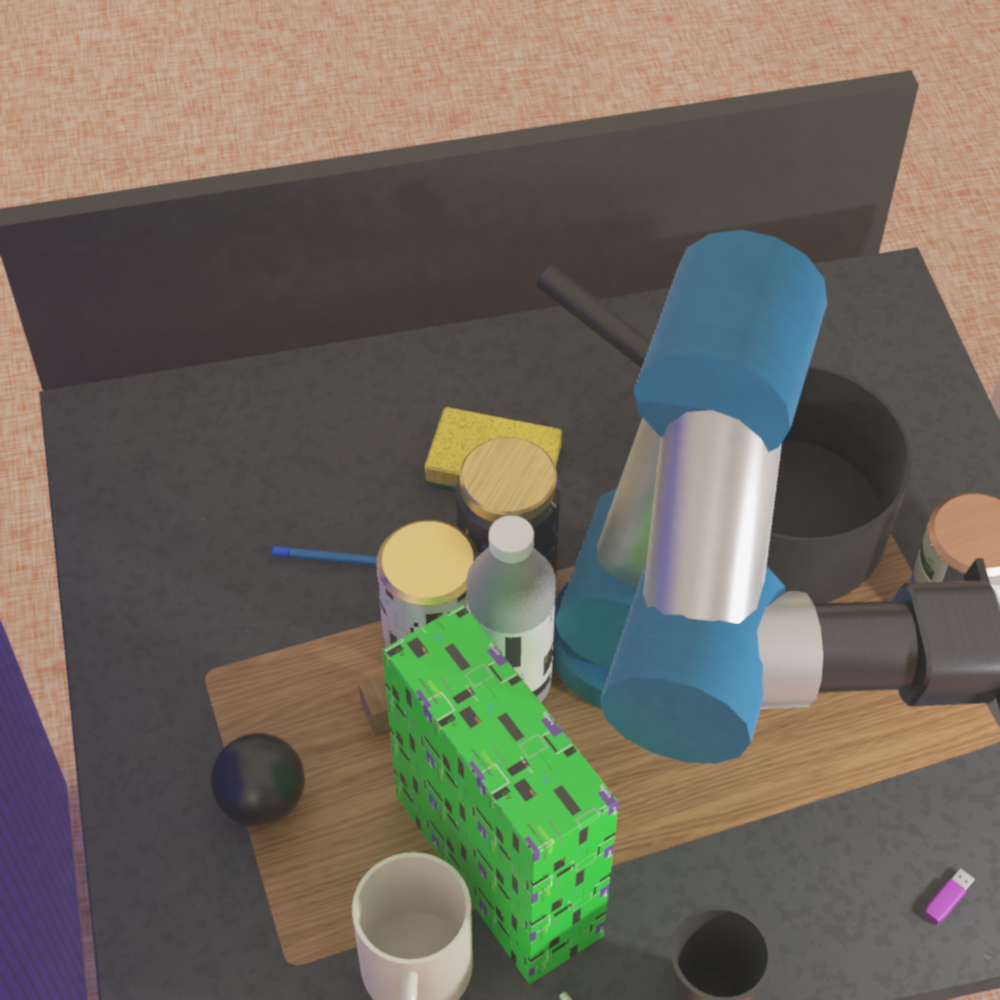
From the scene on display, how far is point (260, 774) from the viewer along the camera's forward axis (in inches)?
51.91

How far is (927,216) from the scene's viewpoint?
2.685 metres

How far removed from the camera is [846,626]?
46.15 inches

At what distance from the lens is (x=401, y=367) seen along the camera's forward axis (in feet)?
5.303

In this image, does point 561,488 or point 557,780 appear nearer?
point 557,780

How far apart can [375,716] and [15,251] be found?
20.54 inches

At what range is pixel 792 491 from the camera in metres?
1.535

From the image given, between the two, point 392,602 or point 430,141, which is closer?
point 392,602

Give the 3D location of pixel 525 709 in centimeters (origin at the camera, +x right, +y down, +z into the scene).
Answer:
(1.6, 13.1, 118.6)

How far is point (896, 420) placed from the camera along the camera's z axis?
1.462m

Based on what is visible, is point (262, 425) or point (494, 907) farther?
point (262, 425)

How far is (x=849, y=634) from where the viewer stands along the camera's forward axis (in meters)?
1.170

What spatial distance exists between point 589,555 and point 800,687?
240 millimetres

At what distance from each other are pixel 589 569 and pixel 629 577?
0.038 metres

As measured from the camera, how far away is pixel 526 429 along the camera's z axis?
60.78 inches

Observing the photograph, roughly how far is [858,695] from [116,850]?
559 millimetres

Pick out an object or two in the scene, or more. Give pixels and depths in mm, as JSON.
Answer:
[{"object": "ball", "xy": [257, 779], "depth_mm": 1317}, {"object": "bottle", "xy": [516, 600], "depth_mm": 1303}]

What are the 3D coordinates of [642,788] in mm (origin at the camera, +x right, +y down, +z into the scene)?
(104, 211, 1384)
